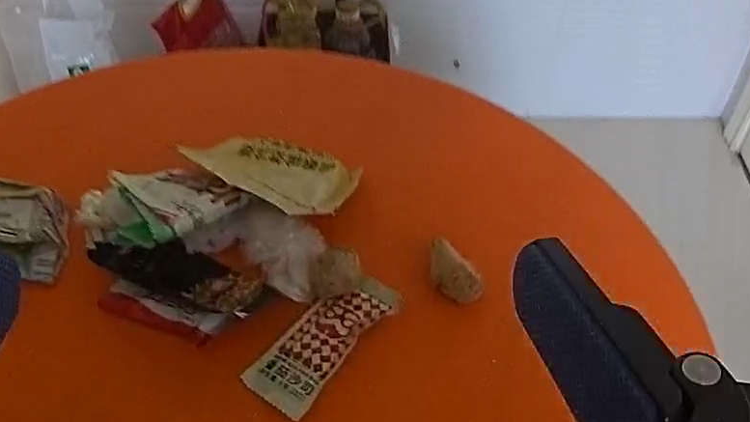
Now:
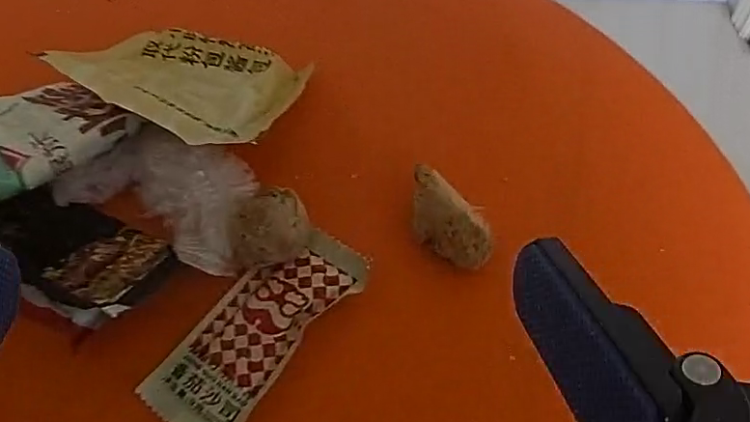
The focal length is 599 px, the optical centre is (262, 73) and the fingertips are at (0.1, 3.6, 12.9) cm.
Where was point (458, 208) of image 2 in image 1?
[460, 264]
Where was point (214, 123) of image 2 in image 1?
[301, 201]
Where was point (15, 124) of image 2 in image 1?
[157, 194]
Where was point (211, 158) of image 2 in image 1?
[298, 225]
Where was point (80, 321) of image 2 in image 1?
[204, 329]
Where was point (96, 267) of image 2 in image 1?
[216, 294]
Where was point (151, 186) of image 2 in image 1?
[253, 243]
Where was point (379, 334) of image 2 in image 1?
[409, 341]
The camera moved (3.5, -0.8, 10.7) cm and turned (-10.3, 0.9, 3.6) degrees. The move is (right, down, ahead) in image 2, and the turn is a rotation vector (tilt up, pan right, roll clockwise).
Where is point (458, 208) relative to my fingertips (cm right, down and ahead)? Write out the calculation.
In image 1: (460, 264)
Lens distortion: too large to triangulate
Depth ≈ 18.6 cm
Right of the camera ≈ 6.5 cm
Down from the camera ≈ 4.4 cm
Offset = (right, down, depth) - fingertips = (6.5, 4.4, 18.6) - (0.1, 3.6, 12.9) = (6.4, 0.8, 5.7) cm
Is that point where the fingertips would close? no
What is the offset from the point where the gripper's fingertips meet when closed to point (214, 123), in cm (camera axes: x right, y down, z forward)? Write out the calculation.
In image 1: (301, 201)
Lens distortion: small
Corrected for the turn = (301, 201) rotated by (10.3, -0.9, -3.6) degrees = (295, 89)
Shift in x = 295 - 214 = 81 px
Pixels from centre = 295 - 262 = 33 px
Depth = (focal length * move right - pixels from centre * move ahead) / shift = (599 * 3.5 - 33 * 10.7) / 81 = (2096.5 - 353.1) / 81 = 1743.4 / 81 = 21.5 cm
Right of the camera = (x - centre x) * depth / focal length = (214 - 262) * 21.5 / 599 = -1.7 cm
Down from the camera = (y - centre y) * depth / focal length = (123 - 73) * 21.5 / 599 = 1.8 cm
Offset = (right, down, depth) - fingertips = (-1.7, 1.8, 21.5) - (0.1, 3.6, 12.9) = (-1.8, -1.8, 8.6) cm
Is that point where the fingertips would close? no
